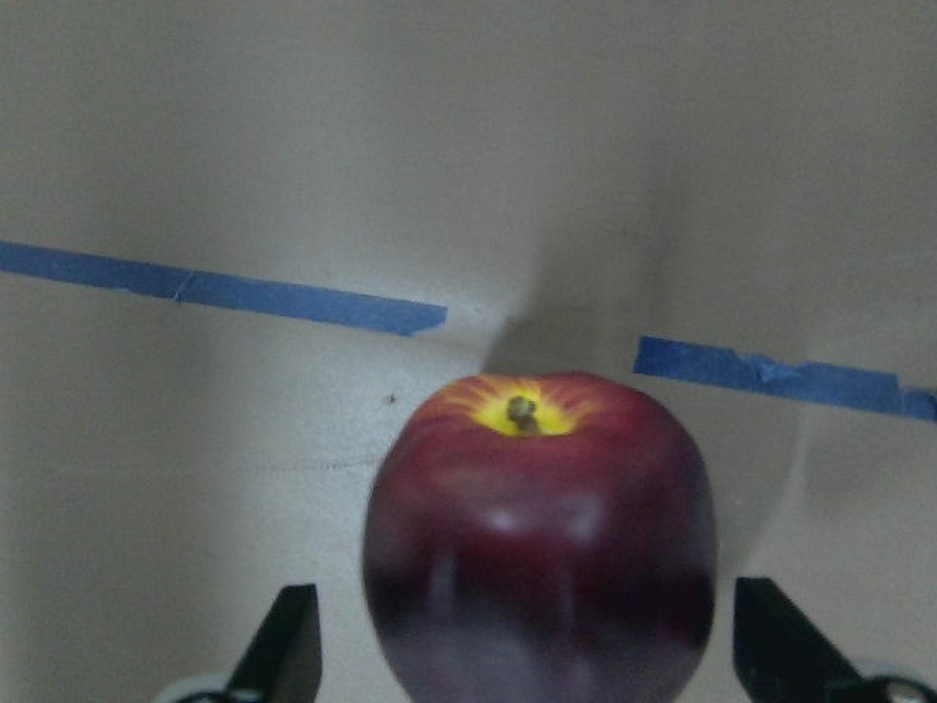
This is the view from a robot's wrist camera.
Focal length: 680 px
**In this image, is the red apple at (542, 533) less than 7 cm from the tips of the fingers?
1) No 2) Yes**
2

